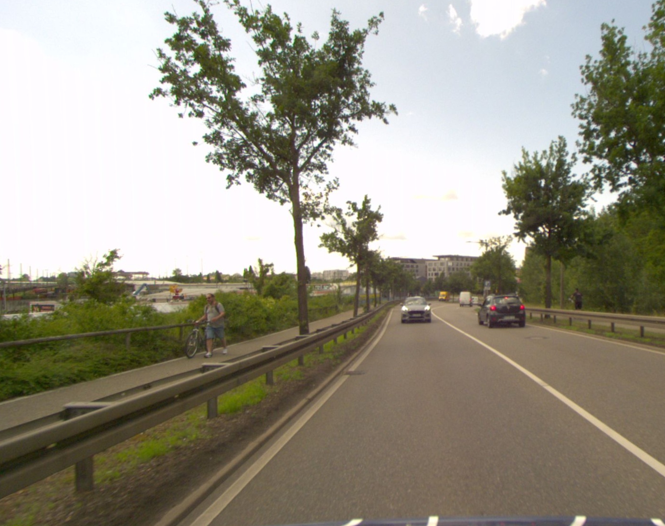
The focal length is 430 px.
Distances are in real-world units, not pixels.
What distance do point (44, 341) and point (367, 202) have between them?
654 inches

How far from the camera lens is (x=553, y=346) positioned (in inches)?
468

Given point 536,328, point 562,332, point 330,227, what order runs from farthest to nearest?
point 330,227
point 536,328
point 562,332

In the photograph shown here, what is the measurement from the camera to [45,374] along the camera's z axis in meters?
8.39

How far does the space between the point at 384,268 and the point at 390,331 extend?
27794 mm

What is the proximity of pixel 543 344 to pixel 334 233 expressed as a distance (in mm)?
14405

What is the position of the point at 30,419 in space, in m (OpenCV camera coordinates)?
(-4.01, 2.20, 7.02)

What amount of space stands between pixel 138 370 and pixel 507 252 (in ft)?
97.6

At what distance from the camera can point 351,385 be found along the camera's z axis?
843 cm

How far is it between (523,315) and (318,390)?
12.4m

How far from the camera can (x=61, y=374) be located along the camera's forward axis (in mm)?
8769

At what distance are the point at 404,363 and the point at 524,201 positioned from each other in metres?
16.4

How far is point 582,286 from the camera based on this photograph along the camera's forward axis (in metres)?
26.9

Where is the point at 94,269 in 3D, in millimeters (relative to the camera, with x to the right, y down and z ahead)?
(-9141, 365, 20364)

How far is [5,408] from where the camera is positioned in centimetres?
763

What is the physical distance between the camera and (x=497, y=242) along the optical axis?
112ft

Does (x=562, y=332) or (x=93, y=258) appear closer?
(x=562, y=332)

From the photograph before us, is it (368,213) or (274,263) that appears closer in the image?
(368,213)

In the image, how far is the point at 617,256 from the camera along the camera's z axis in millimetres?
24774

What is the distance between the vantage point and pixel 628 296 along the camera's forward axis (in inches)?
922

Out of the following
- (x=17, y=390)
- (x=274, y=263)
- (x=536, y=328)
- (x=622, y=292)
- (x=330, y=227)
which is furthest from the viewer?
(x=274, y=263)

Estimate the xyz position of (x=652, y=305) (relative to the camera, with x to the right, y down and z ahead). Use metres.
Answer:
(18.86, 2.39, 22.01)

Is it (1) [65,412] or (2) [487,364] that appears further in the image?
(2) [487,364]
